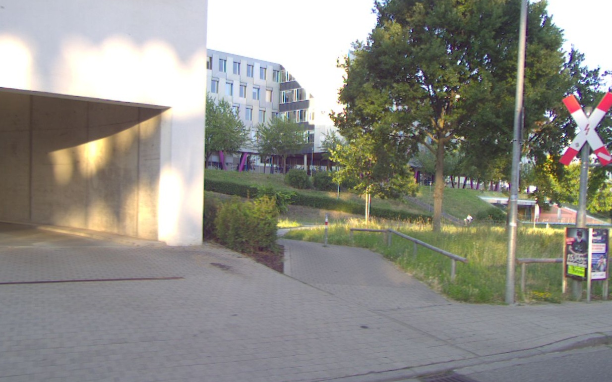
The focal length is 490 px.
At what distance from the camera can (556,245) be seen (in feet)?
50.5

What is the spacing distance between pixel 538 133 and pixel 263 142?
2004 inches

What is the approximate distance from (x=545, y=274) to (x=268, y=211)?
661 centimetres

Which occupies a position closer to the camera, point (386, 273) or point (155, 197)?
point (386, 273)

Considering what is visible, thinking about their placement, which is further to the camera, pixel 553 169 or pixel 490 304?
pixel 553 169

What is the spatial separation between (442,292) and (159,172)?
25.4 ft

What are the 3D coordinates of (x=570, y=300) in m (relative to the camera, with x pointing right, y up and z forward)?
(4.56, -1.83, 8.80)

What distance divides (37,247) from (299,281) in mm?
6000

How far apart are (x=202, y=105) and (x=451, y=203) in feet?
229

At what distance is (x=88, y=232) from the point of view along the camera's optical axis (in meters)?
13.3

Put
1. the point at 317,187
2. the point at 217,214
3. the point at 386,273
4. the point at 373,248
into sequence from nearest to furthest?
the point at 386,273 → the point at 217,214 → the point at 373,248 → the point at 317,187

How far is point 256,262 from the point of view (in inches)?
409

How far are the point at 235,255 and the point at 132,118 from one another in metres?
5.28

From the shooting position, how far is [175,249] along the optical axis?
1110 cm

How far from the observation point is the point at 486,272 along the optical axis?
10.5 m

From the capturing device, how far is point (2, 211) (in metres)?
15.6

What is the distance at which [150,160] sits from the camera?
1298 centimetres

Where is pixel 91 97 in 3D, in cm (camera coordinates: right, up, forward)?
(-538, 225, 1194)

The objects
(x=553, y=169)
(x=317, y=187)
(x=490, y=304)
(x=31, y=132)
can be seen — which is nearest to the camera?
(x=490, y=304)

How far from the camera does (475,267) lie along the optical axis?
10.9 metres

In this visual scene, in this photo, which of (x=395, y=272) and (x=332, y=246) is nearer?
(x=395, y=272)

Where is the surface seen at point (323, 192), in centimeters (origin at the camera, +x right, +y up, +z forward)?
(196, -27, 5984)

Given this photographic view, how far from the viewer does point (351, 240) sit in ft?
52.5
